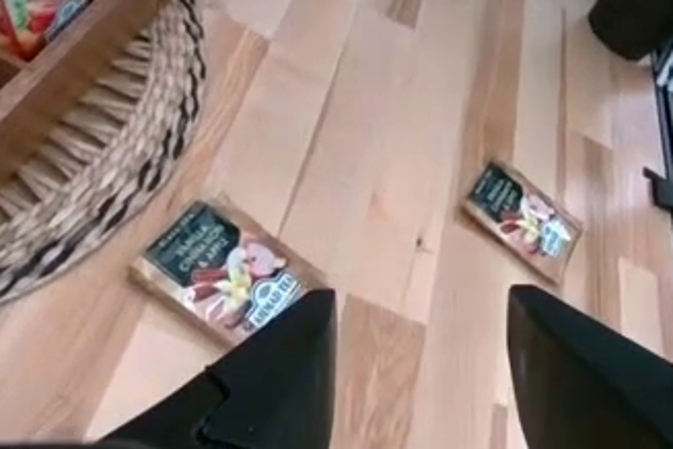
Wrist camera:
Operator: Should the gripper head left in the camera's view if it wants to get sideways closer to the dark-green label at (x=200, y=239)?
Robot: yes
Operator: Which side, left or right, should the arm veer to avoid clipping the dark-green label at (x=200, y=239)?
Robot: right
